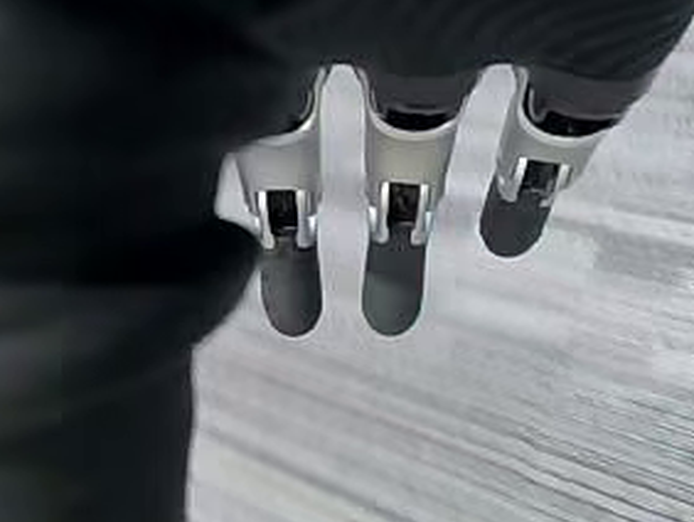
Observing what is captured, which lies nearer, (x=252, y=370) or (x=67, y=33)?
(x=67, y=33)

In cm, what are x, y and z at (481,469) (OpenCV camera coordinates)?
(9.8, 15.2, 52.5)

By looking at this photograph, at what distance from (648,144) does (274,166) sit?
0.45m

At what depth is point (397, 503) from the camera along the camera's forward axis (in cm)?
55.4

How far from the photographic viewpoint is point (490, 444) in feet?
1.73

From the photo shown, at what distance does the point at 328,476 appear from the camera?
592mm

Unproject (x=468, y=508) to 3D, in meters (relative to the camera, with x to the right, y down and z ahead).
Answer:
(0.089, 0.182, 0.524)

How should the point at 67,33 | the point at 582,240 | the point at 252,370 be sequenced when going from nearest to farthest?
the point at 67,33
the point at 582,240
the point at 252,370

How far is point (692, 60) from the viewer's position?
0.52 metres

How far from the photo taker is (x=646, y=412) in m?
0.48

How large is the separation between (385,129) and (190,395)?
7.6cm

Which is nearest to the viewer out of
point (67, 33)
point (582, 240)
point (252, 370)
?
point (67, 33)

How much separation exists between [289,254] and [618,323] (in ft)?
1.31

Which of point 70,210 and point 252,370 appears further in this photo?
point 252,370

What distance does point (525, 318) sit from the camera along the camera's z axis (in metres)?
0.54

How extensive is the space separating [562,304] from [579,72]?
17.91 inches

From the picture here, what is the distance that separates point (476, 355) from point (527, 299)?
0.06m

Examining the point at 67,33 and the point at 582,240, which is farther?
the point at 582,240

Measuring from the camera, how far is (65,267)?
0.163 ft

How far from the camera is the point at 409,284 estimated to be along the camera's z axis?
6.93 inches

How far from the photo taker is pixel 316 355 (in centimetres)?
62.6

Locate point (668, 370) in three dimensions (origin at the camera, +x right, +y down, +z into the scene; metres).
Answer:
(0.210, 0.072, 0.476)
